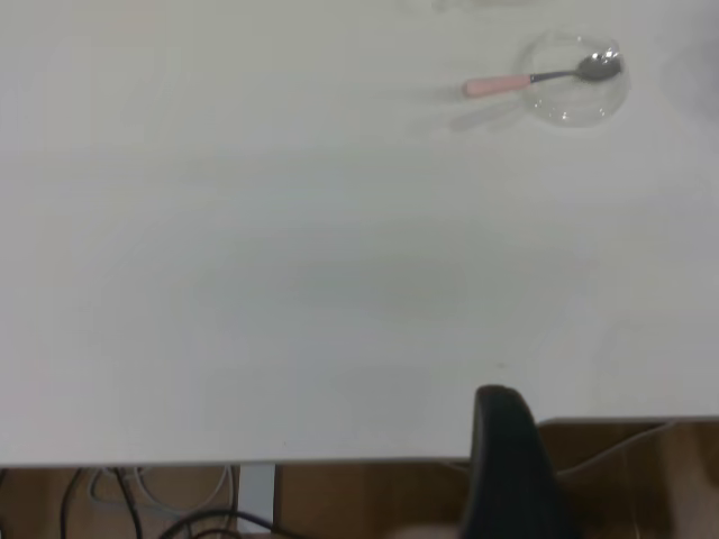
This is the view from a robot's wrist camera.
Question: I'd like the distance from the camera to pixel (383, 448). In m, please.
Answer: 0.454

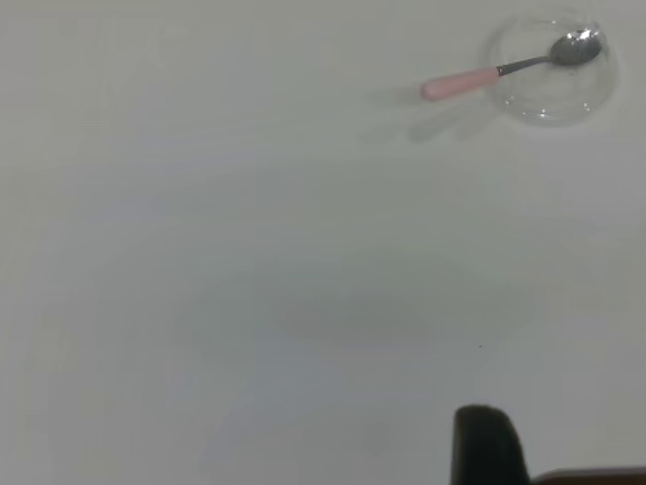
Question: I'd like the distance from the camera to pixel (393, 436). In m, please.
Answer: 0.466

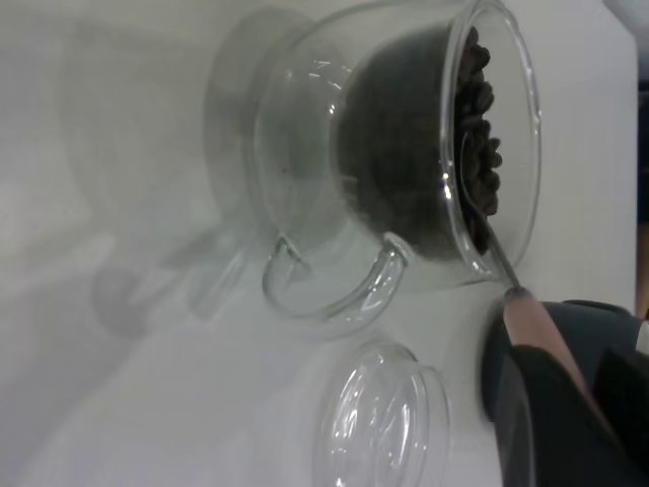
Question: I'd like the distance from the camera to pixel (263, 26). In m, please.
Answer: 0.227

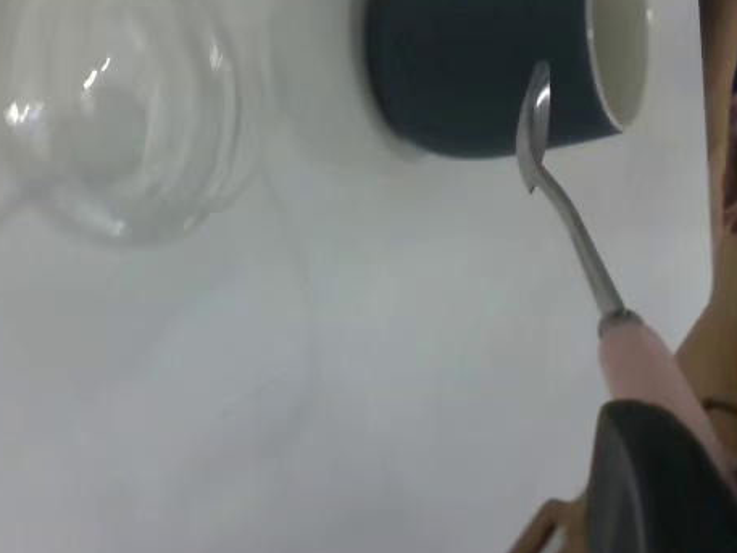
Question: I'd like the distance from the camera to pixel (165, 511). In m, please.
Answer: 0.296

